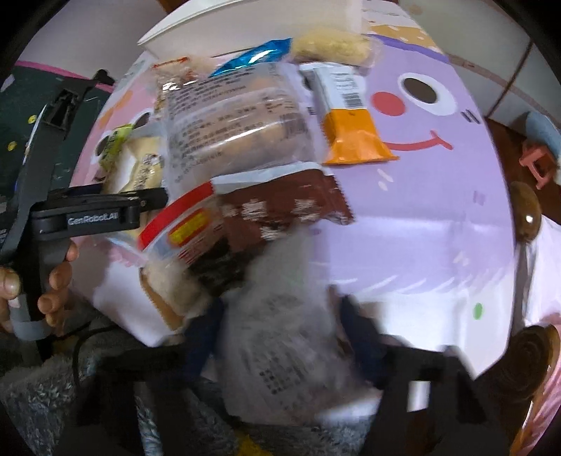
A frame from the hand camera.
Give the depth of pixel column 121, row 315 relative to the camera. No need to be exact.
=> About 17 cm
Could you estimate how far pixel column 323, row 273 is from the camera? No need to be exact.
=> About 14 cm
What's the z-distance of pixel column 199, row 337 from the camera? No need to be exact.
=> About 8 cm
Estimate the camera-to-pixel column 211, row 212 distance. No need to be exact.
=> About 12 cm
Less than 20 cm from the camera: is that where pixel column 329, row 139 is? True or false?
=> True
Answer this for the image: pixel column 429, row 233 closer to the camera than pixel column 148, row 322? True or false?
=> True
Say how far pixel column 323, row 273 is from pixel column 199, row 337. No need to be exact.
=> About 9 cm
